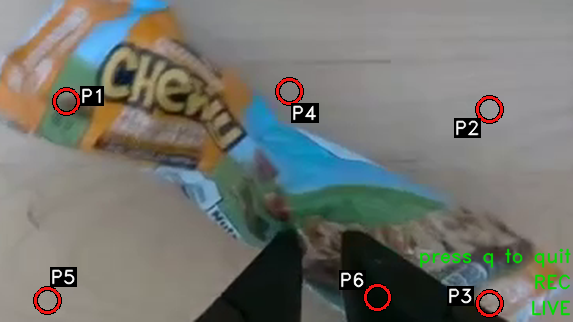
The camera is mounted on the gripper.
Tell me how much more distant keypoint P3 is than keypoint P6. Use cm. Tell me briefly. By about 4.9 centimetres.
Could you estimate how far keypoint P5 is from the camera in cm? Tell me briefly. I'd estimate 12.0 centimetres.
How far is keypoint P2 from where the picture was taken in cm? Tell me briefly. It's 13.0 centimetres away.
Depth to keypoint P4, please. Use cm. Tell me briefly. Estimated at 12.3 centimetres.
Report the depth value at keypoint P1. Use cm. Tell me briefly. 11.0 centimetres.
